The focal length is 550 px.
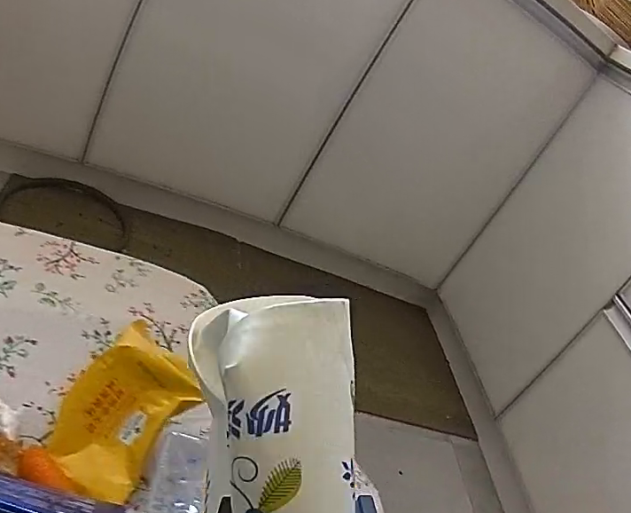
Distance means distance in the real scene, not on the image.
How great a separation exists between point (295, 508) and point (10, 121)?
101.2 cm

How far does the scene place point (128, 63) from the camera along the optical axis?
86.6 cm

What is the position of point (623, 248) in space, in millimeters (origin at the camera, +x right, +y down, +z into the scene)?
(505, -37, 806)

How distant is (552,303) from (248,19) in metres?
0.712

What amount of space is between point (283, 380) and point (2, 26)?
0.965m

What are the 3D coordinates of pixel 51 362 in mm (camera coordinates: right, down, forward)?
(-187, 68, 350)

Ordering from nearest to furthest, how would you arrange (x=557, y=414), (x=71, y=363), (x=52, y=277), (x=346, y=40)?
(x=71, y=363), (x=52, y=277), (x=557, y=414), (x=346, y=40)

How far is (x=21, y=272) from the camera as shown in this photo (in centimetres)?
40.0

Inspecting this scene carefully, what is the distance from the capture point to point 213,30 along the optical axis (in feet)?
2.819

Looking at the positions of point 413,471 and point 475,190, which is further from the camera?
point 475,190

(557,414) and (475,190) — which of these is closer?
(557,414)

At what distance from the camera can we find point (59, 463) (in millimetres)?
292

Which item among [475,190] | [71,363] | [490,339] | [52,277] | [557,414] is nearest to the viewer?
[71,363]

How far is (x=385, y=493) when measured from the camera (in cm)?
77.9

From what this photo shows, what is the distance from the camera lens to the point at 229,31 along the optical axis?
2.836 ft

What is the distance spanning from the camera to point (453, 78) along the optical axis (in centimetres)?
96.5

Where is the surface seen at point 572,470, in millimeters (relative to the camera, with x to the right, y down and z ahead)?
(404, 312, 734)

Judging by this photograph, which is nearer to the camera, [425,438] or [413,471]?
[413,471]

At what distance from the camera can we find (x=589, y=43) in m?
0.928

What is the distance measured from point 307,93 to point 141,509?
80.2 cm

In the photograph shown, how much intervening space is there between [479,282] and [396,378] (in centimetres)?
27.5

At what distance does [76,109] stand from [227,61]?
0.277m

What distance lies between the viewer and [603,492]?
0.668 meters
